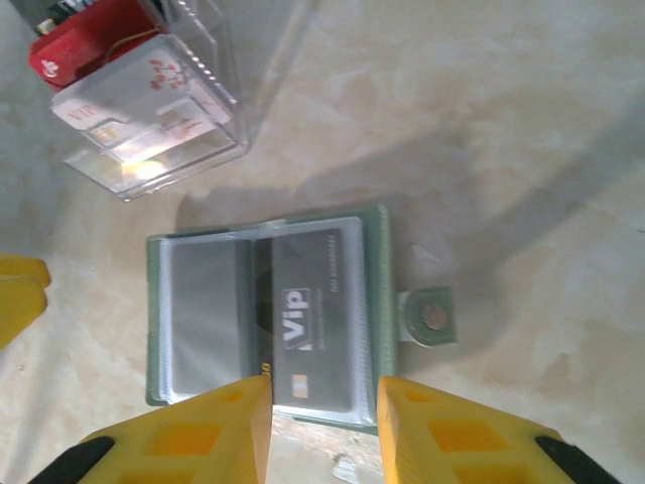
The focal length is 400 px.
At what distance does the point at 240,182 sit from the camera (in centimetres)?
23.8

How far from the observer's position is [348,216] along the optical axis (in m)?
0.196

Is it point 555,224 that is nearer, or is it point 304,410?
point 555,224

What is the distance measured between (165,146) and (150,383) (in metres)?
0.147

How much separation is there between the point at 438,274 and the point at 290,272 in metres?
0.073

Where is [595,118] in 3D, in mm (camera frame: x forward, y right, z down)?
(168, 116, -55)

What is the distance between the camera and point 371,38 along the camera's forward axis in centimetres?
21.1

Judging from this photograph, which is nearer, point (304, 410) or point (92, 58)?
point (304, 410)

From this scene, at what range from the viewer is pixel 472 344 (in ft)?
0.589

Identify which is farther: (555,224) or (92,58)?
(92,58)

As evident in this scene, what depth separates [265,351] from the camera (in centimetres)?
20.9

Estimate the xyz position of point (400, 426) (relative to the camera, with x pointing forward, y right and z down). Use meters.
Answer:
(0.069, 0.014, 0.031)

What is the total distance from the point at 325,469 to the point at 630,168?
0.196m

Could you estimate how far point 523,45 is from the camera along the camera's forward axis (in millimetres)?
181

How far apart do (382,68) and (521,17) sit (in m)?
0.067

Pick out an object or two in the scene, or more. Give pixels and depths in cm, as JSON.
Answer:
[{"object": "snap", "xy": [429, 318], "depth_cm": 14.6}, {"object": "dark grey credit card", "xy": [312, 318], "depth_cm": 19.7}]

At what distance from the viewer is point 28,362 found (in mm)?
301

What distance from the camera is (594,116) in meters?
0.168
